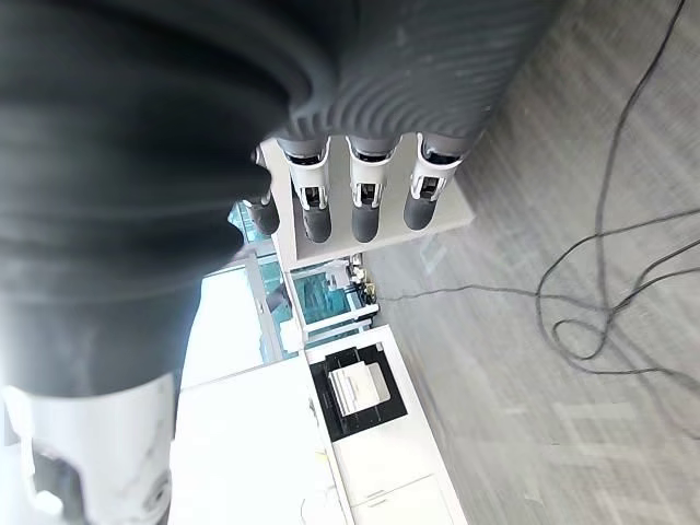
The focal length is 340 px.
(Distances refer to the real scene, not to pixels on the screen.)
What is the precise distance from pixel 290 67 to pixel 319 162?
0.241ft

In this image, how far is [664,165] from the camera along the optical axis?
655 mm

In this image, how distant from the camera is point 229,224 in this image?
7.0 cm

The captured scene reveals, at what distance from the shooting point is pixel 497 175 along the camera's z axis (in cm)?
109.6

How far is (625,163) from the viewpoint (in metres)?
0.72

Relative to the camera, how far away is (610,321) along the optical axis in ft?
2.80

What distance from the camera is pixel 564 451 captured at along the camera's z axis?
3.738 feet

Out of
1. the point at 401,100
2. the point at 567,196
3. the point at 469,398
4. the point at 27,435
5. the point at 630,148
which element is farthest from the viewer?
the point at 469,398

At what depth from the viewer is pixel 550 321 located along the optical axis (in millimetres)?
1041

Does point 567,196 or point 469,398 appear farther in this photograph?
point 469,398

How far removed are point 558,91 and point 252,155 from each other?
102.1 centimetres

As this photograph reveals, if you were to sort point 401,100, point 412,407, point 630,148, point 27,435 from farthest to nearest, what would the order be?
1. point 412,407
2. point 630,148
3. point 401,100
4. point 27,435

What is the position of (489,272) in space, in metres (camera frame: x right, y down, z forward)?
(0.564, -0.020, 1.267)

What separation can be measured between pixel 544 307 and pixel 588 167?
43.1 centimetres

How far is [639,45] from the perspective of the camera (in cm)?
63.3

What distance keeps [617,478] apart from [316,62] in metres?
1.33

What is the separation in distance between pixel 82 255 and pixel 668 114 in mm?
916

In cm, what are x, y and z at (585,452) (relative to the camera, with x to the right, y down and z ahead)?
(76.2, 53.3, 104.9)

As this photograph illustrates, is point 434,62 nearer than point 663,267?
Yes

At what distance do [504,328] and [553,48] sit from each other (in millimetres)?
871

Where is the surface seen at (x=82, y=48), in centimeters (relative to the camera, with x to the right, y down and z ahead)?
(-3.0, -2.7, 4.0)

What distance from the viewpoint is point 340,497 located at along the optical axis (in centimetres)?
218.0
